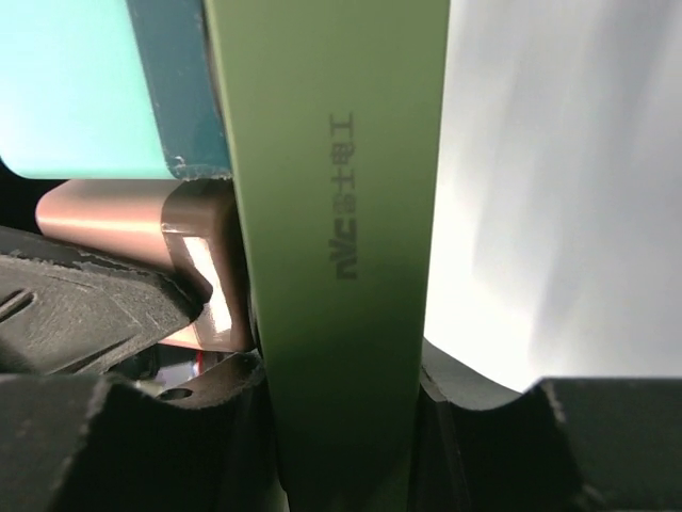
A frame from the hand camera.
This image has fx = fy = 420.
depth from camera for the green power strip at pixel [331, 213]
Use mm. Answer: It's 67 mm away.
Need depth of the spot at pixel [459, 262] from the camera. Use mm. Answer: Around 251 mm.
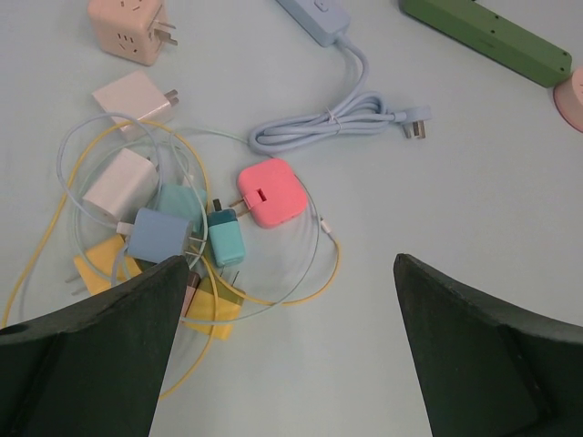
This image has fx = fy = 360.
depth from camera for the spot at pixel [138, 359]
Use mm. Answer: It's 103 mm away.
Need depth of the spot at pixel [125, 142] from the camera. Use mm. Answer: Around 351 mm.
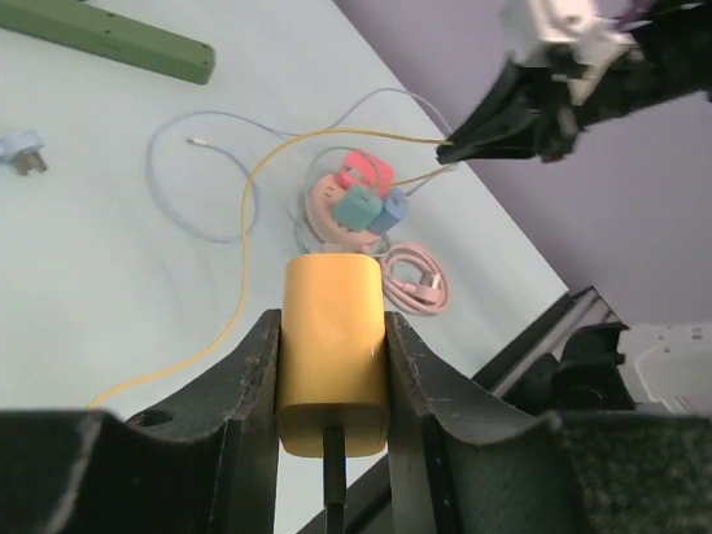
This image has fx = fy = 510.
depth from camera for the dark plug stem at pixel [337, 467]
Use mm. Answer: It's 116 mm away.
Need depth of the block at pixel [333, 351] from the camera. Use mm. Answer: Around 116 mm.
